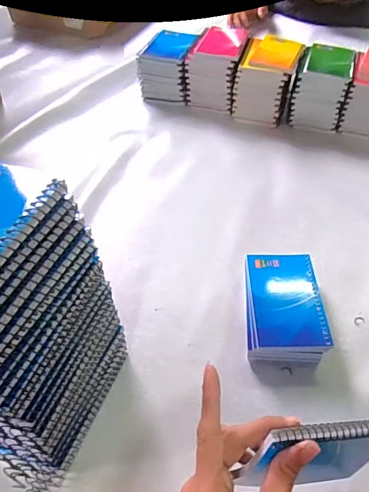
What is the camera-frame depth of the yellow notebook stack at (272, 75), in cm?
78.9
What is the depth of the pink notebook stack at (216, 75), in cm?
79.5
